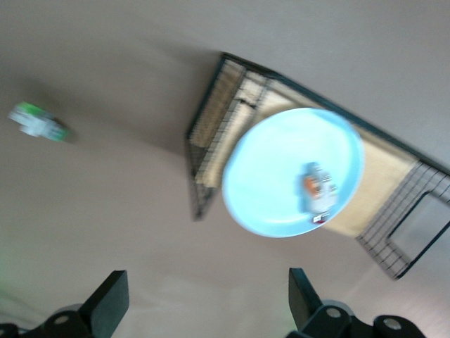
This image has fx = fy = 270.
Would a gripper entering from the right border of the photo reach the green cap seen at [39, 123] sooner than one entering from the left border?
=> no
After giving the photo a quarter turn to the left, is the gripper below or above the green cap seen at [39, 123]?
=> above
